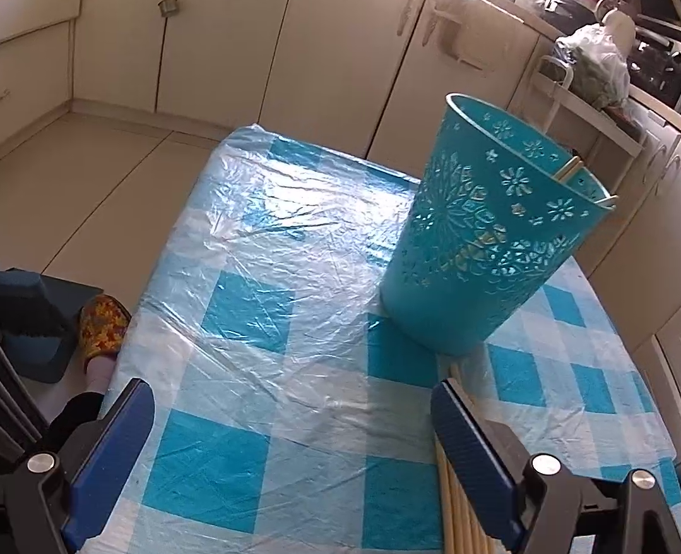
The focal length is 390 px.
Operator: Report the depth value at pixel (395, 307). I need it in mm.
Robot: Around 289 mm.
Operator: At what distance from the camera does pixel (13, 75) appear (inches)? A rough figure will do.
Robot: About 28 in from the camera.
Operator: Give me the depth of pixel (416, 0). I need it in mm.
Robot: It's 890 mm away.
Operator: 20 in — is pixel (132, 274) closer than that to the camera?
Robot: no
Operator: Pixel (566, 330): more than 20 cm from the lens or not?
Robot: yes
